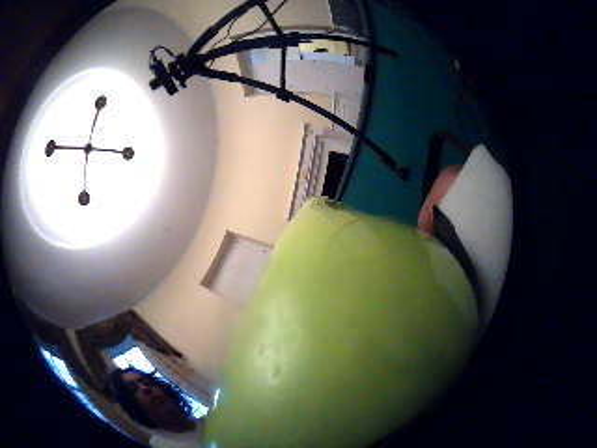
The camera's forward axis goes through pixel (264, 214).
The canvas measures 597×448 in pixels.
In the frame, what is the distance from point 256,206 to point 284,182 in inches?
38.52

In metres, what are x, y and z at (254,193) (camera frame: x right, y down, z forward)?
(-0.263, -0.555, 3.749)

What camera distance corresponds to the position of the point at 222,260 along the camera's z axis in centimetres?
376.2

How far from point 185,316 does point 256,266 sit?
206.6 centimetres

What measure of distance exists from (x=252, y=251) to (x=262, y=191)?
1638mm

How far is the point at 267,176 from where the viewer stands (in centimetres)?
355.0

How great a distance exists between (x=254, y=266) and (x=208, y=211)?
2085mm

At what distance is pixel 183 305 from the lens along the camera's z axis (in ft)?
8.589

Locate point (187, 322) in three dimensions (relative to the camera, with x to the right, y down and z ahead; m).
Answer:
(-1.610, 2.251, 2.322)

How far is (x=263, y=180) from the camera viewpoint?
3600 millimetres

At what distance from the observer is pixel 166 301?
2.612m

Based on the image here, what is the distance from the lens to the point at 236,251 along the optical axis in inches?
154.67

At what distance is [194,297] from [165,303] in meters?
0.761

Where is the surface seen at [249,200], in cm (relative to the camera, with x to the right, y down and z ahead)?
(-41.9, -36.8, 384.2)

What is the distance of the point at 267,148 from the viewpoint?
10.827 ft

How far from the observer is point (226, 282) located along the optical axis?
332.7 cm

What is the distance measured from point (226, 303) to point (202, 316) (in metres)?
0.606

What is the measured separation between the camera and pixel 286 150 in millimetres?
3221
